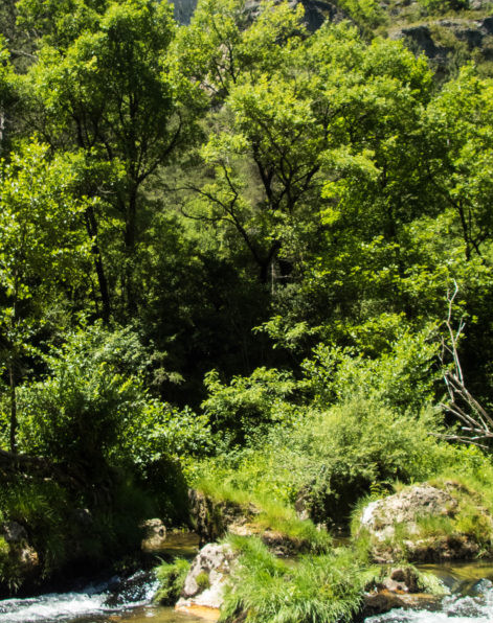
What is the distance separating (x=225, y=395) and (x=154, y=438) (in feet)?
16.7

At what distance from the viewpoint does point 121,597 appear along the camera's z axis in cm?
899

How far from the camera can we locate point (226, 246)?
1007 inches

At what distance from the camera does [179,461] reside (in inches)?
551

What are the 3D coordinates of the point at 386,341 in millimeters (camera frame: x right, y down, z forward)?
(4014, 856, 18948)

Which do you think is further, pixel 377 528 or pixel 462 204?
pixel 462 204

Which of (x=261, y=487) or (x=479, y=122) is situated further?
(x=479, y=122)

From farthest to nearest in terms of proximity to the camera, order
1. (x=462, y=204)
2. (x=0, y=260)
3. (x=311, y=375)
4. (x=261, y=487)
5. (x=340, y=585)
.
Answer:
(x=462, y=204), (x=311, y=375), (x=261, y=487), (x=0, y=260), (x=340, y=585)

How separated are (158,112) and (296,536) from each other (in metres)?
16.0

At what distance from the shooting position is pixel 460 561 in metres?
10.3

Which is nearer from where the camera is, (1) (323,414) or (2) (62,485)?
(2) (62,485)

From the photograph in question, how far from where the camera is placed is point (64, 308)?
1572 centimetres

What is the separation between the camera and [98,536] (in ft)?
35.3

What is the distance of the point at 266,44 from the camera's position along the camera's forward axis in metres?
23.9

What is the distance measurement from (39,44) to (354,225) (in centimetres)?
1321

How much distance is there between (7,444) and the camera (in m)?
11.1

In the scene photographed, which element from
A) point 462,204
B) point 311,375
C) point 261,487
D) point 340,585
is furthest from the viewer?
point 462,204

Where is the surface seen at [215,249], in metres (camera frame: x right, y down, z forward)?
(-1.22, -2.40, 25.28)

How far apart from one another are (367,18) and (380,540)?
77.7 m

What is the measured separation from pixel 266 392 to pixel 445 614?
10877mm

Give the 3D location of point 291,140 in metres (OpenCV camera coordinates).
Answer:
(1.51, -5.77, 22.16)

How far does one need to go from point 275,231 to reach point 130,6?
8.84 metres

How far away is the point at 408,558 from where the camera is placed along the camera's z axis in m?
10.1
